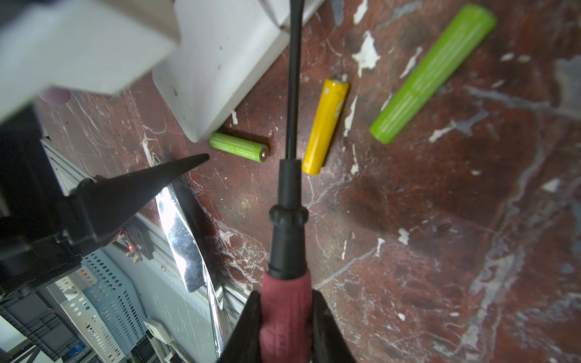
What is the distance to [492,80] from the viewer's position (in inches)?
2.67

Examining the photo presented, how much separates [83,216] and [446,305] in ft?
0.592

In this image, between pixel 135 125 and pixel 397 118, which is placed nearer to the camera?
pixel 397 118

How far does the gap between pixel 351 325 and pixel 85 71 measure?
187mm

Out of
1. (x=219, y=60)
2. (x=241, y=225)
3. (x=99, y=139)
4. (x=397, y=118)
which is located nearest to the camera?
(x=397, y=118)

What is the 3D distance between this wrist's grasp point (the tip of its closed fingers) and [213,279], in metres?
0.166

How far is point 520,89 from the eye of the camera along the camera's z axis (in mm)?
65

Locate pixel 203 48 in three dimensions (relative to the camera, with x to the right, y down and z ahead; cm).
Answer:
(-4.0, -6.3, 10.2)

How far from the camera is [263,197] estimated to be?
0.149 m

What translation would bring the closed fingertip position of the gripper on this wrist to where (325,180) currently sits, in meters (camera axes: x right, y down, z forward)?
(0.025, -0.052, 0.022)

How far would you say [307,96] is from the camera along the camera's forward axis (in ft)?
0.337

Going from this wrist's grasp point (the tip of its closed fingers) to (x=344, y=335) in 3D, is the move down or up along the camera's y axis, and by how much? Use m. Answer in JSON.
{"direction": "down", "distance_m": 0.062}

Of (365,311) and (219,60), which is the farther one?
(365,311)

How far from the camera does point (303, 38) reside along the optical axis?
0.093 meters

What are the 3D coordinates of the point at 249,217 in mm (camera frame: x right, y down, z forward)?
(-28, 27, 167)

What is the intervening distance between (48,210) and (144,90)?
0.418 feet

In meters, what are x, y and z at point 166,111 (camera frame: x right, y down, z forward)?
(-0.097, -0.056, 0.171)

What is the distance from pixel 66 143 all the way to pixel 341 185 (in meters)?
0.507

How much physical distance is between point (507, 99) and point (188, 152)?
190 mm

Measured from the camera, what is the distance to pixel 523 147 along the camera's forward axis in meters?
0.070

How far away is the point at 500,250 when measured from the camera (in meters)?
0.085

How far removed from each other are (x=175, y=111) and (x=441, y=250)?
0.560ft

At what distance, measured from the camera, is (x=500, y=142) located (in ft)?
0.238

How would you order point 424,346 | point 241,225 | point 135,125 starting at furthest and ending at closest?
point 135,125 > point 241,225 > point 424,346

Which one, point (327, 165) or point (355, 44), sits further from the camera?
point (327, 165)

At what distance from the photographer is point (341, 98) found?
88 mm

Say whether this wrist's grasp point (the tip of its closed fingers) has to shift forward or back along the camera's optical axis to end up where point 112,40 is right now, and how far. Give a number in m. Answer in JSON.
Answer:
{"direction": "back", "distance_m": 0.058}
